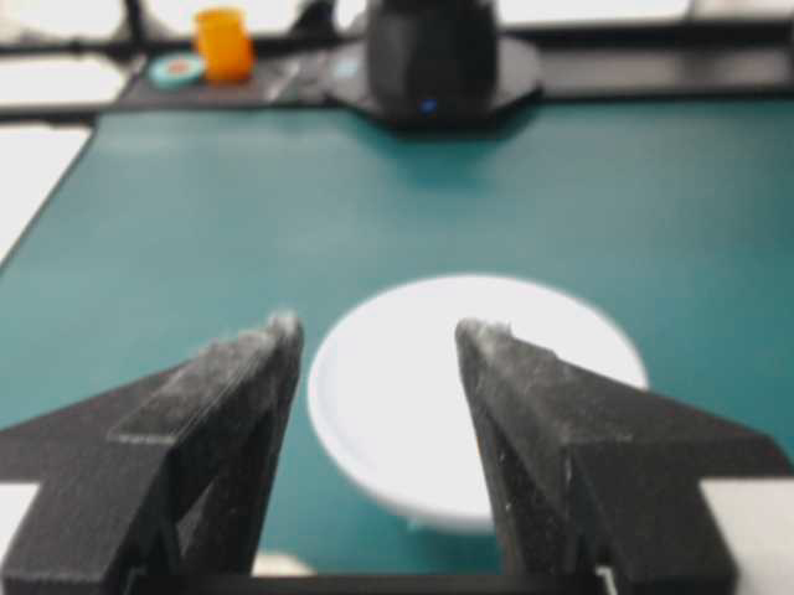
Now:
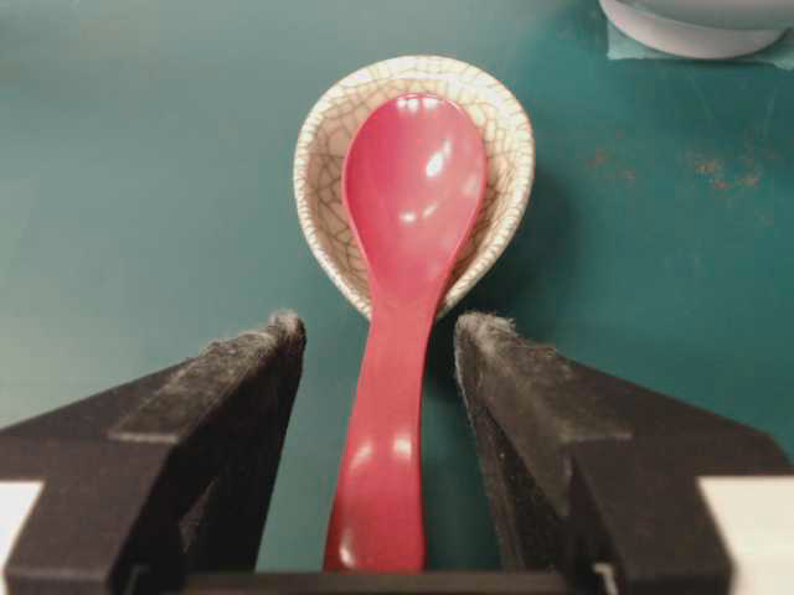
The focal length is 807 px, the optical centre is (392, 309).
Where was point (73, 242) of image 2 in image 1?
out of view
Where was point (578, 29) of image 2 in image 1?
hidden
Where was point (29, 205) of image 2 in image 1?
out of view
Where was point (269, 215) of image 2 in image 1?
out of view
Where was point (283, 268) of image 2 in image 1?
out of view
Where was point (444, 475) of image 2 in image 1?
out of view
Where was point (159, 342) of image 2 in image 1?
out of view
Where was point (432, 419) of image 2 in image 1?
out of view
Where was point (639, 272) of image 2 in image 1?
out of view
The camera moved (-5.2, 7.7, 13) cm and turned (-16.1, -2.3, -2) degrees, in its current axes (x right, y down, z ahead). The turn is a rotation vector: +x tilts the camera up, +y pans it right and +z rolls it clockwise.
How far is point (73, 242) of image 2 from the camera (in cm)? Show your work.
Match in image 1: out of view, so can't triangulate
Estimated depth ≈ 23.3 cm
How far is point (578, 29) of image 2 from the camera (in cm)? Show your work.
Match in image 1: hidden, so can't triangulate
Estimated depth ≈ 27.9 cm
